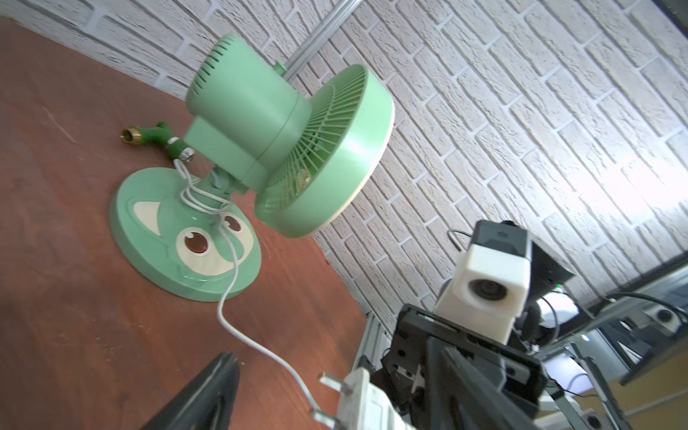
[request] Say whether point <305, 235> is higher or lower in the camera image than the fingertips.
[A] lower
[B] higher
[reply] [B] higher
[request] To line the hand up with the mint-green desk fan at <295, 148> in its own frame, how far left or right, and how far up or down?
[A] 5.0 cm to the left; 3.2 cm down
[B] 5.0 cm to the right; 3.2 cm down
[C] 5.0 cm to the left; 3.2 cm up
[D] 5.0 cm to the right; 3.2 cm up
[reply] [C] 5.0 cm to the left; 3.2 cm up
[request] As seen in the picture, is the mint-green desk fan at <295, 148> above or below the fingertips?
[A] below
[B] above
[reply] [B] above
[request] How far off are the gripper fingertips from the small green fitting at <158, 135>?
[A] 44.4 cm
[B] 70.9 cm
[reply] [A] 44.4 cm
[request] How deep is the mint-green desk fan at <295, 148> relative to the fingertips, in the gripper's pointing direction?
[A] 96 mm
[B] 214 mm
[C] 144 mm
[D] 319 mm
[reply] [B] 214 mm
